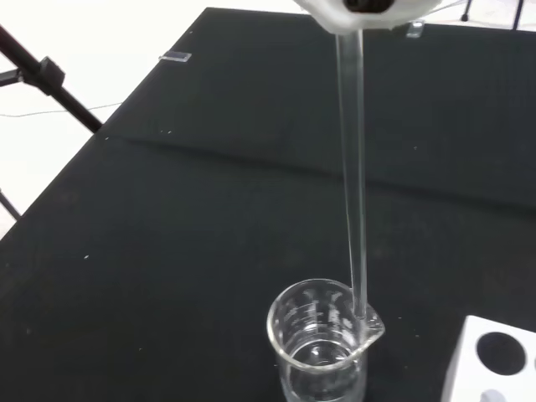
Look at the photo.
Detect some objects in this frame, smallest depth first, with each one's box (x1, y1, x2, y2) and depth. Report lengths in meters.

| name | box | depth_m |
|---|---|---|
| white rack with holes | [441, 316, 536, 402] | 0.326 |
| clear glass beaker | [267, 279, 384, 402] | 0.407 |
| black tripod | [0, 25, 102, 219] | 0.657 |

